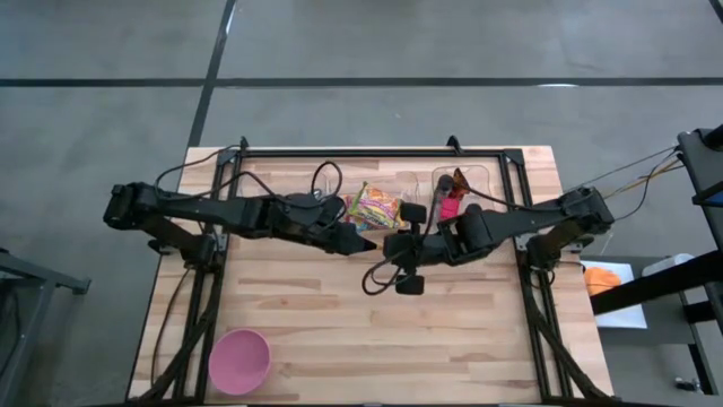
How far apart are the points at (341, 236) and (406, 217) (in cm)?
15.7
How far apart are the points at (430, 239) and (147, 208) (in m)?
0.501
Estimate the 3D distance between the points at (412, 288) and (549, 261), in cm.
39.5
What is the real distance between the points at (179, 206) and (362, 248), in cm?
35.0
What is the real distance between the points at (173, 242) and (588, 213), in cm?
84.3
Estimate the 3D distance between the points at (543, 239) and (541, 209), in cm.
28.9
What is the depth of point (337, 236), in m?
0.671
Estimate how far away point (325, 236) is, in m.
0.712
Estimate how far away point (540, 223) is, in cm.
60.8
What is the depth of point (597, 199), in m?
0.669
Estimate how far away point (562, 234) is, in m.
0.781
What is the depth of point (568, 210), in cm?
61.3
